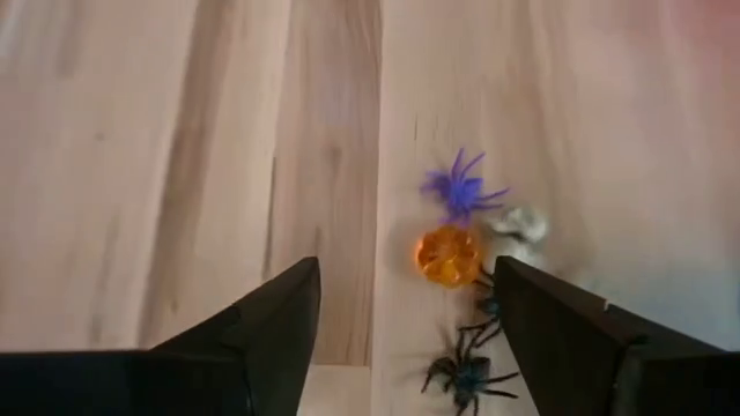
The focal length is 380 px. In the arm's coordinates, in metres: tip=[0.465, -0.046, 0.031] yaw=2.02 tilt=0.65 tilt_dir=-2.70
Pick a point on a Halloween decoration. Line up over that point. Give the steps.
Halloween decoration: pixel (468, 254)
Spot straight below the gripper: (404, 283)
Offset right in the picture ≈ 0.024 m
Offset up in the picture ≈ 0.011 m
Picture right, in the arm's axes = (cos(yaw), sin(yaw)) = (cos(2.02), sin(2.02)) = (-0.434, 0.901)
Picture up, in the arm's axes = (-sin(yaw), cos(yaw)) = (-0.901, -0.434)
Move = offset right × picture right + offset up × picture up = 0.024 × (-0.434, 0.901) + 0.011 × (-0.901, -0.434) = (-0.020, 0.017) m
New position = tip + move = (0.465, -0.046) + (-0.020, 0.017) = (0.445, -0.029) m
Distance to move = √((-0.020)² + 0.017²) = 0.026 m
Already lined up (within 0.02 m)? 0.026 ≥ 0.02, so no
